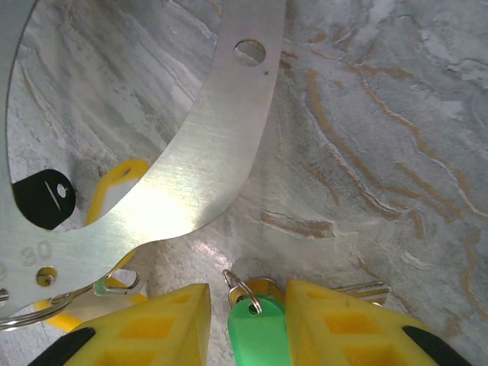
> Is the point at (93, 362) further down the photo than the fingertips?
yes
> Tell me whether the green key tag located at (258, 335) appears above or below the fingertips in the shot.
below
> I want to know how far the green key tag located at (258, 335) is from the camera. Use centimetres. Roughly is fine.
9
